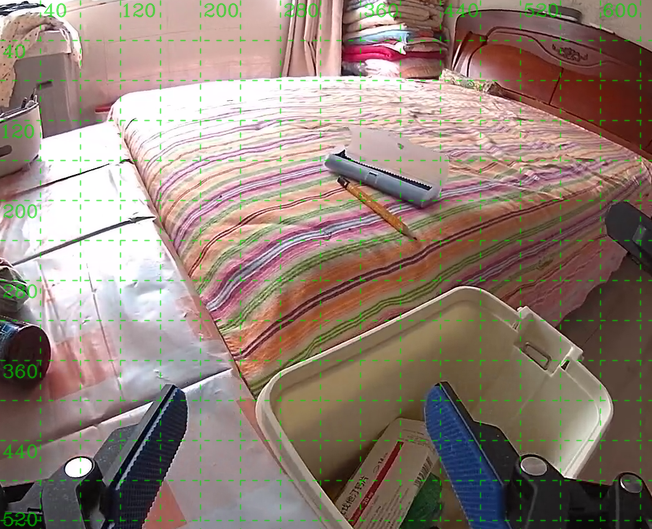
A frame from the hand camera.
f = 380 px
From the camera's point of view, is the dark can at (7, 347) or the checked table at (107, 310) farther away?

The checked table.

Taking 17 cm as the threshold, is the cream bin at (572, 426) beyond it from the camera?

Yep.

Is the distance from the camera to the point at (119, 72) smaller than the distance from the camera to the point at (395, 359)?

Nope.

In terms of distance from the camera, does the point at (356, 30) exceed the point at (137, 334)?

Yep.

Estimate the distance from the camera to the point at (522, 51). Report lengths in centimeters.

About 178.5 cm.

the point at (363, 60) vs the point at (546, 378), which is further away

The point at (363, 60).

